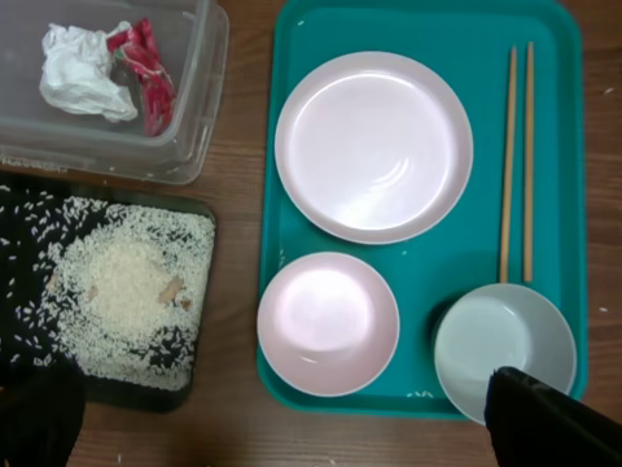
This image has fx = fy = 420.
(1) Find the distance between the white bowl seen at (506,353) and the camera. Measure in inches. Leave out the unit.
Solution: 15.8
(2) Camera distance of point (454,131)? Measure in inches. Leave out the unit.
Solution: 16.1
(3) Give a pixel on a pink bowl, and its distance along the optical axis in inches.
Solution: (328,322), 15.4 in
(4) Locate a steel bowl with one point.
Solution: Not visible
